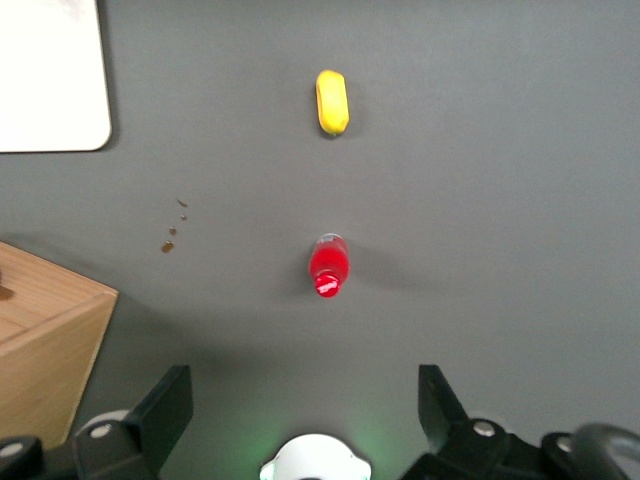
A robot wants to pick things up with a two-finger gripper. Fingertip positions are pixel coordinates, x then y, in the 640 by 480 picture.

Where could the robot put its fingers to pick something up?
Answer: [[311, 106], [353, 102]]

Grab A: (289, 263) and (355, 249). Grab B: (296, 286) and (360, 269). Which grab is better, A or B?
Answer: B

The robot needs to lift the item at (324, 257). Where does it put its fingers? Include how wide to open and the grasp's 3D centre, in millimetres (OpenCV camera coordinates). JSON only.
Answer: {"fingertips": [[302, 273], [354, 278]], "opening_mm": 60, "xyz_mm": [5, 42, 445]}

